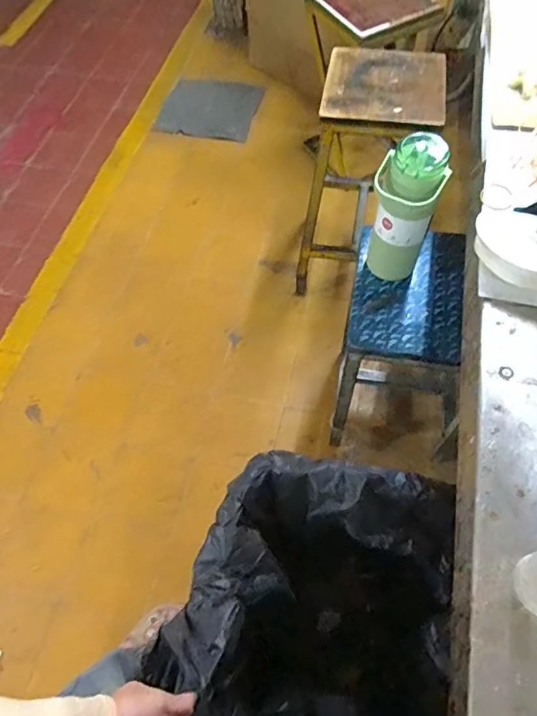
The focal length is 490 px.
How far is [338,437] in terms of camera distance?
4.117ft

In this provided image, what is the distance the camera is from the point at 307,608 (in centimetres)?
101.9

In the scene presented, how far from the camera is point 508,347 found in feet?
1.803

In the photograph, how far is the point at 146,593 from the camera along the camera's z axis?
115.0cm

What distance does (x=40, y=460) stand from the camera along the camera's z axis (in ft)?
4.415

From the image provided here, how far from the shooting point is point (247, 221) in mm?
1753

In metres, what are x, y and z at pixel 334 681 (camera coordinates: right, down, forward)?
(0.125, 0.612, 0.930)

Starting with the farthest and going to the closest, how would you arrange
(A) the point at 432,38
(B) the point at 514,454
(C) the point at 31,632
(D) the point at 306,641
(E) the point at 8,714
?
(A) the point at 432,38 > (C) the point at 31,632 > (D) the point at 306,641 > (B) the point at 514,454 > (E) the point at 8,714

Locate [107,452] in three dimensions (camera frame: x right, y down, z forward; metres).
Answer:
(-0.444, 0.260, 1.355)

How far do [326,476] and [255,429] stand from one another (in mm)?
651

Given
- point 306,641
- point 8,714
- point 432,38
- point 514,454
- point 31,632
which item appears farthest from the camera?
point 432,38

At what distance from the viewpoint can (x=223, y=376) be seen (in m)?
1.448

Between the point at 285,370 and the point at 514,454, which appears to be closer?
the point at 514,454

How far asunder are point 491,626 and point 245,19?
2.495 m

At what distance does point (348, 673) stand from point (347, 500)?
478mm

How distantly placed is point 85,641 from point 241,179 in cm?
155.7

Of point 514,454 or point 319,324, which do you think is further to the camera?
point 319,324

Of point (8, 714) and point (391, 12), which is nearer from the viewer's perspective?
point (8, 714)

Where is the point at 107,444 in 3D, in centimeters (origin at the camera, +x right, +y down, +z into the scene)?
(-44.7, 24.1, 136.7)

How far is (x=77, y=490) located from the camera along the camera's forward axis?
1.300 m

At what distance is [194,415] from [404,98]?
93.9 centimetres

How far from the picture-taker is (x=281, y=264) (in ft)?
5.406

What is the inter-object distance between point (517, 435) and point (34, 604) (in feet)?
3.828
